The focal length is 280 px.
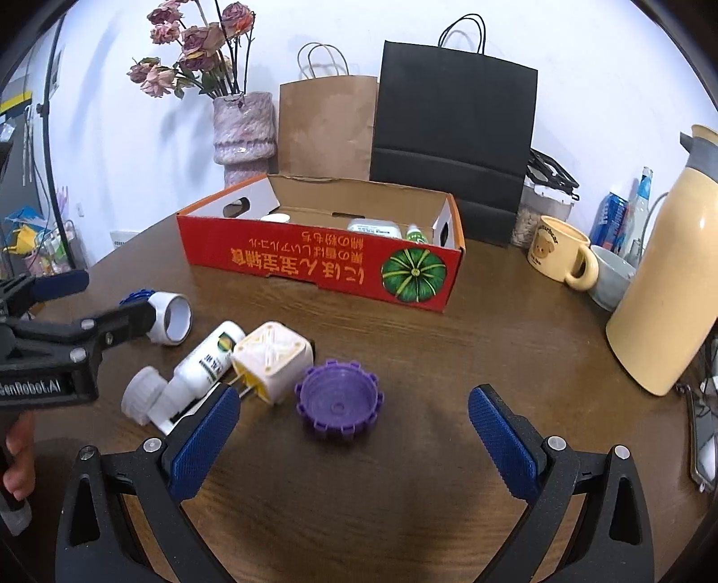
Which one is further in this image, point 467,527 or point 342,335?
point 342,335

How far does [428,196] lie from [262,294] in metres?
0.29

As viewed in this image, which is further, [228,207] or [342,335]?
[228,207]

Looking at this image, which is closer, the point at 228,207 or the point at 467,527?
the point at 467,527

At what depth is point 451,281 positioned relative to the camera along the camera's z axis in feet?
0.77

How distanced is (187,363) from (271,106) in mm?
513

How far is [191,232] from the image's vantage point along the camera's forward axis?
27.9 cm

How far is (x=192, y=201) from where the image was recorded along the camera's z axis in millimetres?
659

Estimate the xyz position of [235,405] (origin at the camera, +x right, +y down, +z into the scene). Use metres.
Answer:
(-0.049, 0.042, 0.101)

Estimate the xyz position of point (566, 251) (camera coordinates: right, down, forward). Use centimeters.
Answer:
(30.9, -7.7, 31.0)

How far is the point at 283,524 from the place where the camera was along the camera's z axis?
0.357 feet

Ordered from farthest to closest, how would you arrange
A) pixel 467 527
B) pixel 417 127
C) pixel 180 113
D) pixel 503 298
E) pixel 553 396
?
pixel 180 113
pixel 417 127
pixel 503 298
pixel 553 396
pixel 467 527

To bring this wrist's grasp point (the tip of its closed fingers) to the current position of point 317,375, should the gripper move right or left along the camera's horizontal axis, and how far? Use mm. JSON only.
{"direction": "left", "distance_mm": 25}

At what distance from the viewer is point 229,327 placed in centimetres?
18.9

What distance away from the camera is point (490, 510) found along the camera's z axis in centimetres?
11.4

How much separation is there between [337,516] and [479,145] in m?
0.47

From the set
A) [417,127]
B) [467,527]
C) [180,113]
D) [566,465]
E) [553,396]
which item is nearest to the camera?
[566,465]

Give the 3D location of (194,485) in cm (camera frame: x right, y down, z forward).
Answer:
(-4.9, 5.5, 6.0)

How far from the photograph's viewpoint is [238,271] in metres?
0.30

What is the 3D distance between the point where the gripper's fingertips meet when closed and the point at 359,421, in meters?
0.03

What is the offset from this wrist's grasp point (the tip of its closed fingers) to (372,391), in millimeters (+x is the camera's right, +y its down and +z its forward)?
(9, 17, 34)

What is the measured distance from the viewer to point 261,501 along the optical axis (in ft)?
0.39

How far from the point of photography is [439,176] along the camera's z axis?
388 mm

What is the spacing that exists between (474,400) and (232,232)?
267 mm

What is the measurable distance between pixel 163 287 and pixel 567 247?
0.54 m

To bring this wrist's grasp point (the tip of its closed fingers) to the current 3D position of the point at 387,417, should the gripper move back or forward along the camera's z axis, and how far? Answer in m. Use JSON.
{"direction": "forward", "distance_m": 0.042}

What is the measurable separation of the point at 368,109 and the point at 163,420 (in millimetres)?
510
